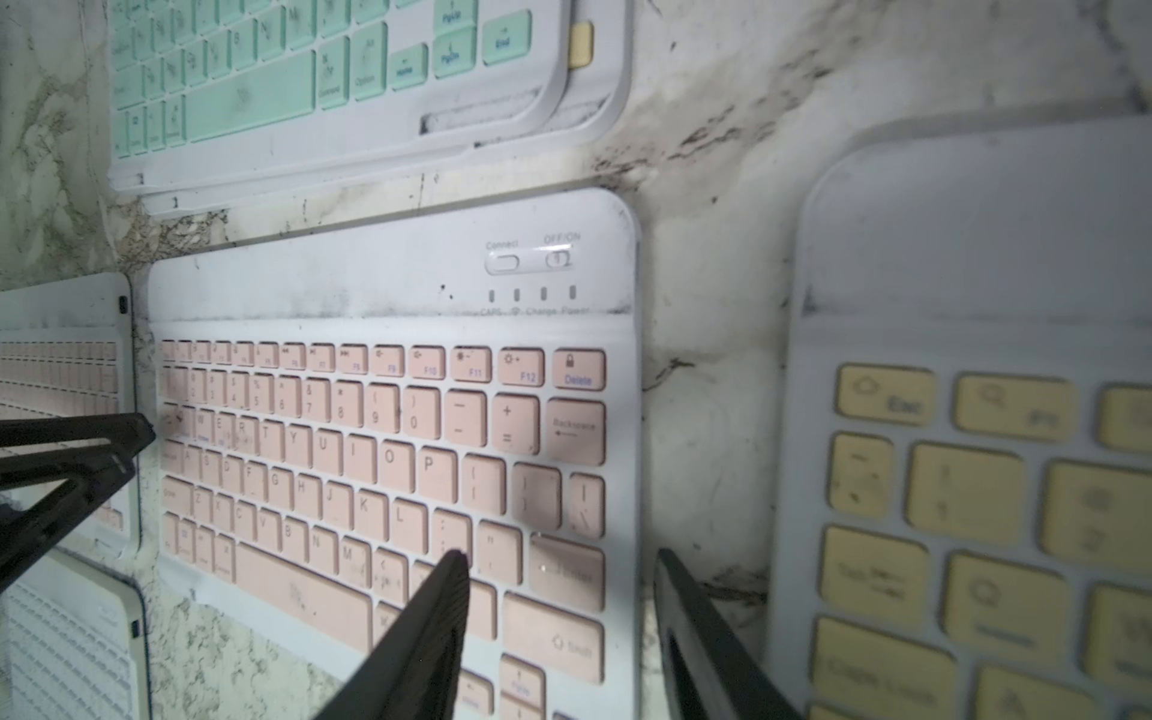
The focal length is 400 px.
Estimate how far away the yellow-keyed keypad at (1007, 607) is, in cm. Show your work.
True size ≈ 1.5 cm
Edge pixels: (997, 655), (1017, 564)
Apparent size = √((1017 - 997)² + (655 - 564)²) = 93 px
Distance = focal length × true size / apparent size = 400 × 1.5 / 93 = 6.5 cm
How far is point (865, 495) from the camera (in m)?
0.078
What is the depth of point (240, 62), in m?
0.153
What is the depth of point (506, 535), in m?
0.115
